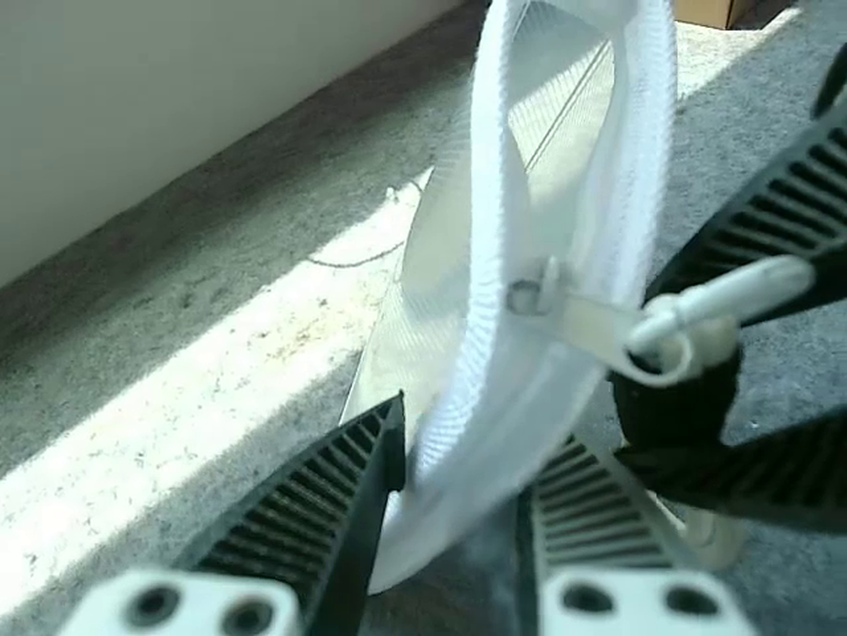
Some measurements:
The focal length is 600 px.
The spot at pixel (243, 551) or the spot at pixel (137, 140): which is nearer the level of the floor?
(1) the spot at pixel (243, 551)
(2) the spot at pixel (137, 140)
(2) the spot at pixel (137, 140)

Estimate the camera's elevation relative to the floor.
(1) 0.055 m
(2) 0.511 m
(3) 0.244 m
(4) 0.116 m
(3) 0.244 m

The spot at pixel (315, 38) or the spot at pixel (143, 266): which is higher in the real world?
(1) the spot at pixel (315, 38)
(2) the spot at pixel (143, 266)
(1) the spot at pixel (315, 38)

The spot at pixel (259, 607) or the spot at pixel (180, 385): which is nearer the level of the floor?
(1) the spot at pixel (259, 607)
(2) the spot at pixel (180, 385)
(2) the spot at pixel (180, 385)

